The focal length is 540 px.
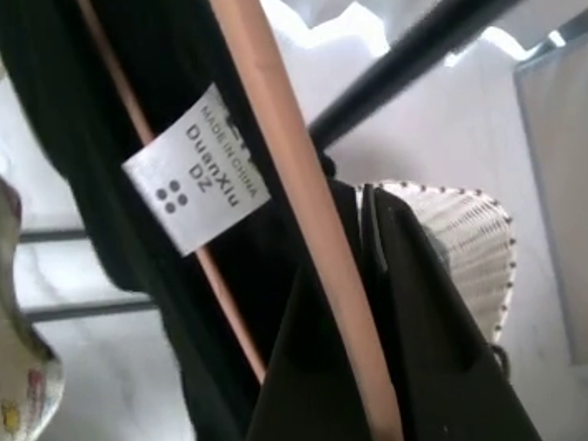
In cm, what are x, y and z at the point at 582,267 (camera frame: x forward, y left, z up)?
(127.8, -69.7, -11.4)

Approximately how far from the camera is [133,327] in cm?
102.3

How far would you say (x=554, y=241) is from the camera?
1341 millimetres

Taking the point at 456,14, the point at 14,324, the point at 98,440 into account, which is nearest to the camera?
the point at 456,14

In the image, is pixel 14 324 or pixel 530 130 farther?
pixel 530 130

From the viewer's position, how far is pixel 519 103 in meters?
1.424

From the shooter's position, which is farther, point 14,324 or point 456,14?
point 14,324

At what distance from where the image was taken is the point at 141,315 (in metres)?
1.033

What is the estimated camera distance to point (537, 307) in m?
1.284

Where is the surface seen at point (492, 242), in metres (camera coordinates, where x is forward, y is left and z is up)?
(0.820, -0.305, -0.034)

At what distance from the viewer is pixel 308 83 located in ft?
3.936

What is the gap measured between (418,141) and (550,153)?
1.212 feet

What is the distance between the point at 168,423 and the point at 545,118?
114.4cm

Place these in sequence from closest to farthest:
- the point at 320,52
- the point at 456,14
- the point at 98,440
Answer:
1. the point at 456,14
2. the point at 98,440
3. the point at 320,52

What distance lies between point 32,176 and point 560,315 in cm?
121.4

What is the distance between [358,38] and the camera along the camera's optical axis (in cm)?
124.9

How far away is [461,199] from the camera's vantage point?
2.649ft

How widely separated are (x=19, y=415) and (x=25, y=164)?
0.757 m

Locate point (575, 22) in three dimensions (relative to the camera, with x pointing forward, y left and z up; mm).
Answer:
(1272, -680, 479)

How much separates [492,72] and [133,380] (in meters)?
1.128

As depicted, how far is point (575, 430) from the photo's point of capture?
1298 mm

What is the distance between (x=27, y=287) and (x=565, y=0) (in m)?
1.274

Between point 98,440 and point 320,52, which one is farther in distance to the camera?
point 320,52
